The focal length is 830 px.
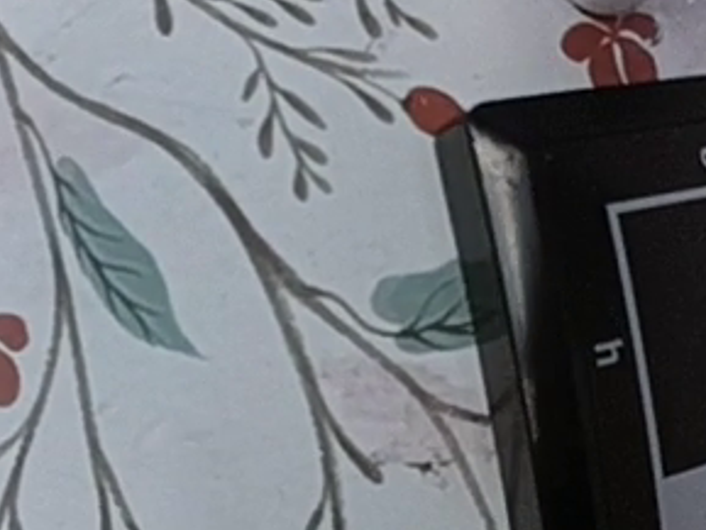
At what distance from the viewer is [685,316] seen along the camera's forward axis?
0.09m

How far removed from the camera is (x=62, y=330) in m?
0.10

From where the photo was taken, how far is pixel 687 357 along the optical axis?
0.09m

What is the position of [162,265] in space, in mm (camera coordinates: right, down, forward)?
(-23, 0, 100)

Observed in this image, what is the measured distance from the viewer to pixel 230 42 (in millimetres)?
103

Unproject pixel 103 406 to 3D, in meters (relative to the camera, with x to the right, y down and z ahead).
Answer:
(-0.030, 0.017, 0.097)

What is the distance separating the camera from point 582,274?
0.299 ft

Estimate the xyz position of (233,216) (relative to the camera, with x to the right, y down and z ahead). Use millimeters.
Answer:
(-15, -6, 102)

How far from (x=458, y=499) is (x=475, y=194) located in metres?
0.04

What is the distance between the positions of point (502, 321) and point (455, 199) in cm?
1.7

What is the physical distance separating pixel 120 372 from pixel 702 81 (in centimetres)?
8.1

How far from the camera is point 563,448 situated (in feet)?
0.29

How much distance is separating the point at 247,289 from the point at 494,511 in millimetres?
43

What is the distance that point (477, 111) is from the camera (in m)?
0.09

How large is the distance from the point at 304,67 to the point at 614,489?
6.4 centimetres

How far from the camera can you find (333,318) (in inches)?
4.05

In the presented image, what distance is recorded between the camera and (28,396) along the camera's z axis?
96mm
